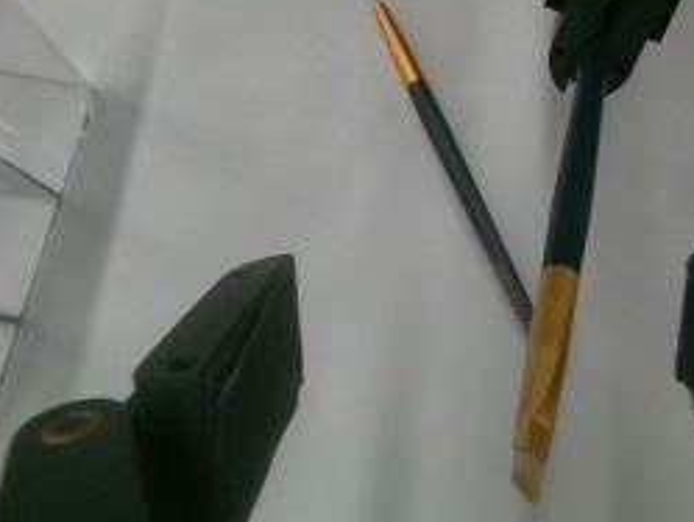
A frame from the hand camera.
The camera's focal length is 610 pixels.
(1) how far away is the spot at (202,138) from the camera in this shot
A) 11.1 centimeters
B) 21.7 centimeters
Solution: B
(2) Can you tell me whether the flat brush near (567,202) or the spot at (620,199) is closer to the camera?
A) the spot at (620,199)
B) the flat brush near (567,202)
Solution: B
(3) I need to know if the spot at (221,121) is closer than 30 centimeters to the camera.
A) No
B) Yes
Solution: B
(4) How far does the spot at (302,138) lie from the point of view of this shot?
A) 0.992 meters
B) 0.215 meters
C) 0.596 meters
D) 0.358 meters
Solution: B
